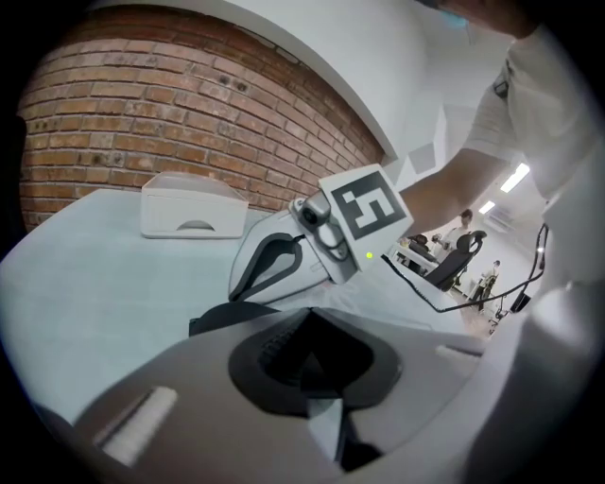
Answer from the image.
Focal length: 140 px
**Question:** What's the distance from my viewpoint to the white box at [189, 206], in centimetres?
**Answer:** 19.7cm

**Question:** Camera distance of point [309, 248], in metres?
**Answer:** 0.140m

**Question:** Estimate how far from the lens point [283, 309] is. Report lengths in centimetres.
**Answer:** 17.3cm

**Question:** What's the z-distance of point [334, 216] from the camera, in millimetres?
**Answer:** 122mm

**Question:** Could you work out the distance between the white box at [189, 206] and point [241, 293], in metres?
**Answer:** 0.179m

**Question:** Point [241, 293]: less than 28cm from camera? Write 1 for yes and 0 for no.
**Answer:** 1

